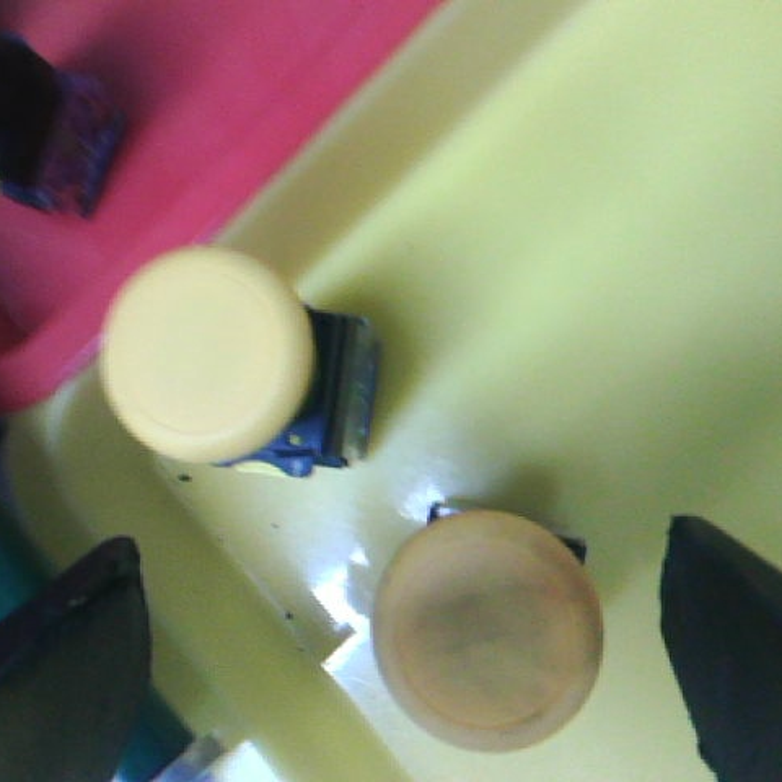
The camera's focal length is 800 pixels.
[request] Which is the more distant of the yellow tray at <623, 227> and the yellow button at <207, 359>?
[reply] yellow tray
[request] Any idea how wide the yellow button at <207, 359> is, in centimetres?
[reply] 3.8
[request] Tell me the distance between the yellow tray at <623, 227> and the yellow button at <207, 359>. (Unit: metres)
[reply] 0.120
